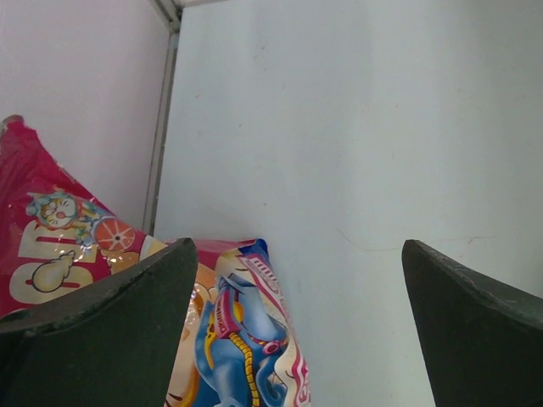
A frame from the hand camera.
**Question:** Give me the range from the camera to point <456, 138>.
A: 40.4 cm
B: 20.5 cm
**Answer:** A: 40.4 cm

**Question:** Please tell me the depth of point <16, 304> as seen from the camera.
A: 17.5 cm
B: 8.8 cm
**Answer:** A: 17.5 cm

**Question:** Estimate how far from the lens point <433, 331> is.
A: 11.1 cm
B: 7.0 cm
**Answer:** A: 11.1 cm

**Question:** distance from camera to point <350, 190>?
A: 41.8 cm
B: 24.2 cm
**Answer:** A: 41.8 cm

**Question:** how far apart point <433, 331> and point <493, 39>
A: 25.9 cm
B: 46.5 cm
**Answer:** B: 46.5 cm

